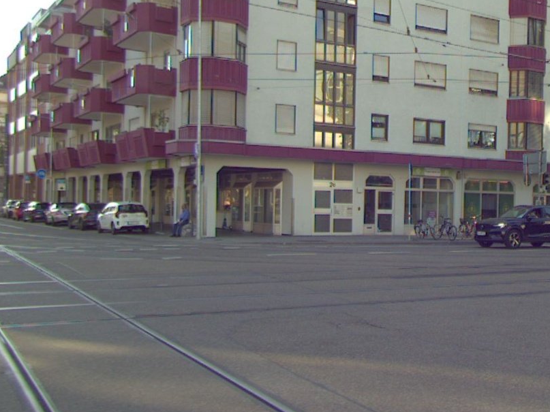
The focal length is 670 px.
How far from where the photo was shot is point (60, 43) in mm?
52600

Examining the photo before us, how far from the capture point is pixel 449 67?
33.8 m

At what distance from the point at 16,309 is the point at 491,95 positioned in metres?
30.2

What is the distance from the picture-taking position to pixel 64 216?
4342 cm

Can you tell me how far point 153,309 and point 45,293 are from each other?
8.02 ft

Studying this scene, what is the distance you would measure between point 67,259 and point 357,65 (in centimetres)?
1918

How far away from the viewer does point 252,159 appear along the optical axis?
99.2 feet

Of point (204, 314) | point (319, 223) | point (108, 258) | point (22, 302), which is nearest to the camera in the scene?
point (204, 314)

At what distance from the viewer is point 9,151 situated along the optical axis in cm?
7403

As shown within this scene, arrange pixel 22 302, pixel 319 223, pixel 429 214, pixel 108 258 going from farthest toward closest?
1. pixel 429 214
2. pixel 319 223
3. pixel 108 258
4. pixel 22 302

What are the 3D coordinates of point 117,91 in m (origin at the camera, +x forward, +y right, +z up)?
(34.29, -7.41, 5.32)

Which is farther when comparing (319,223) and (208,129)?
(319,223)

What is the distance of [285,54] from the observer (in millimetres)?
30767

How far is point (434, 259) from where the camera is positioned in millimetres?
16675

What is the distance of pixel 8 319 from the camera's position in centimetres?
884

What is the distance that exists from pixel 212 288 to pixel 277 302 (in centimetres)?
184

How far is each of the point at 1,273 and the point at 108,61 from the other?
29.1 metres

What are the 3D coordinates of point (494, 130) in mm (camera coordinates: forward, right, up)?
(34972, 11840, 3974)

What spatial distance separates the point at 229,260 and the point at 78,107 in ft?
91.9

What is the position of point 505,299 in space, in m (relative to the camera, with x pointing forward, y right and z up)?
(9.95, 3.54, -1.39)

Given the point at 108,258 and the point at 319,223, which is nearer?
the point at 108,258

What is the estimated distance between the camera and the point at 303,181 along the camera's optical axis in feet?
102

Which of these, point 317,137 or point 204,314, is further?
point 317,137
